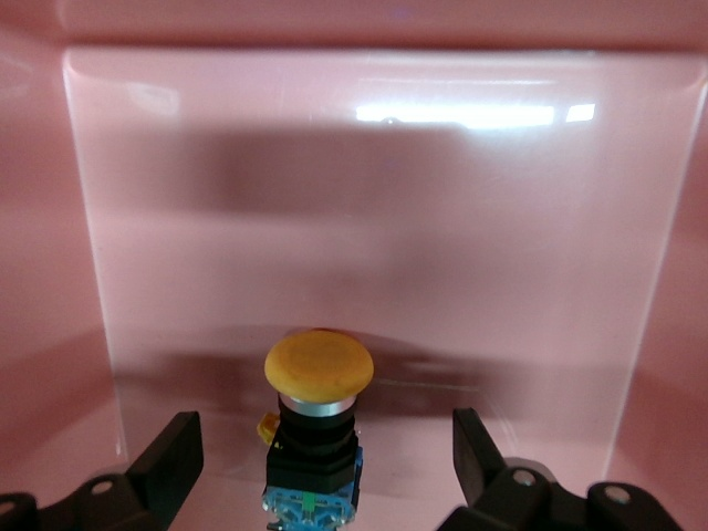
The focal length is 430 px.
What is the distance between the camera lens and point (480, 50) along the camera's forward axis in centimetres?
13.4

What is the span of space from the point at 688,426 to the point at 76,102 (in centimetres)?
23.6

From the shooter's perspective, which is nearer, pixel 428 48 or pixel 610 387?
pixel 428 48

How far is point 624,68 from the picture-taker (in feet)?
0.44

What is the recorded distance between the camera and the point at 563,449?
0.586 ft

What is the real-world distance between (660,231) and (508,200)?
54mm

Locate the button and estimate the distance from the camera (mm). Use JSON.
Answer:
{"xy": [318, 415], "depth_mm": 154}

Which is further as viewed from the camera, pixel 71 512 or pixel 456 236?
pixel 456 236

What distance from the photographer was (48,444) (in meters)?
0.17

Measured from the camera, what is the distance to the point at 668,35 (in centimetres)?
11.8

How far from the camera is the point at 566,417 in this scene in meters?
0.17

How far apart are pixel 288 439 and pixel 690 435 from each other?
134 mm

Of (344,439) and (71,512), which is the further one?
(344,439)

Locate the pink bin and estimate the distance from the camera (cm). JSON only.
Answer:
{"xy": [365, 221], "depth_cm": 16.0}

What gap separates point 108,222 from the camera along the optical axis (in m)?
0.17

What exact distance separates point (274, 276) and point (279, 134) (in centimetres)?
5.4

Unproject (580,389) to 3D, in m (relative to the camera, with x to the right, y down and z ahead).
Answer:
(0.089, 0.049, 0.170)

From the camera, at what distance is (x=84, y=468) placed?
0.18 m

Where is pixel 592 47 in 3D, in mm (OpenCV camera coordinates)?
(71, -67, 128)
